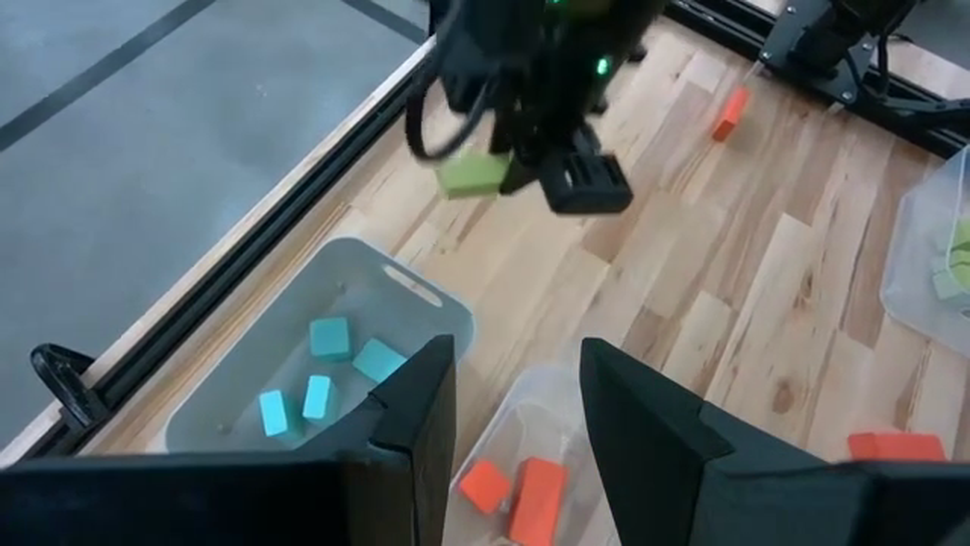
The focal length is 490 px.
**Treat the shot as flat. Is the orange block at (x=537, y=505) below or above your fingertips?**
below

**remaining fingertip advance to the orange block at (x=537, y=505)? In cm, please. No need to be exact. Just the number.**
19

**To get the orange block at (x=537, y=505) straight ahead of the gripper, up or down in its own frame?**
down

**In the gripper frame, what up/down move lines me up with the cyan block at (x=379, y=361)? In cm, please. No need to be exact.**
down: 15

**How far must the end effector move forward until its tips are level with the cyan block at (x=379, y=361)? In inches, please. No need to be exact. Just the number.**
10

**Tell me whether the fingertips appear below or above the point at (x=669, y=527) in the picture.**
above

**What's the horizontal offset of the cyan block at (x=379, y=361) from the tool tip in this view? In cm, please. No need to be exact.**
left: 10

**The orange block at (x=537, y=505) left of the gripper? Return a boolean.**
false

